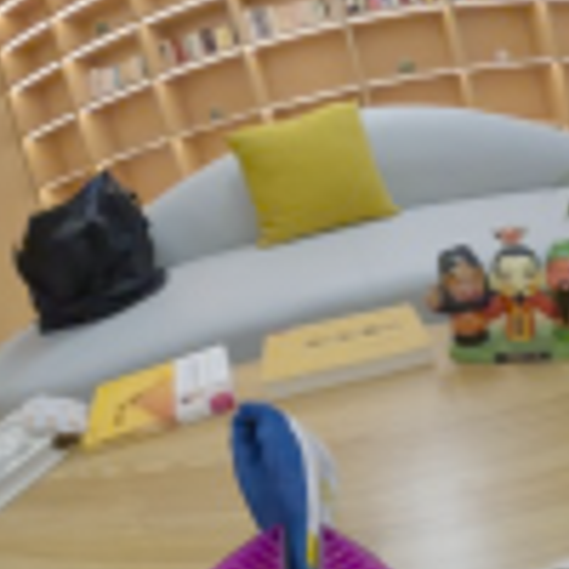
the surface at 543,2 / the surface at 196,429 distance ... 291 cm
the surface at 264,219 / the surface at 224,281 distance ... 30 cm
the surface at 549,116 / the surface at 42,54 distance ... 323 cm
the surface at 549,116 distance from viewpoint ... 263 cm
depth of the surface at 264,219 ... 145 cm
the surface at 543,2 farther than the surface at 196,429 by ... 165 cm
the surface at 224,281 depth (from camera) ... 123 cm
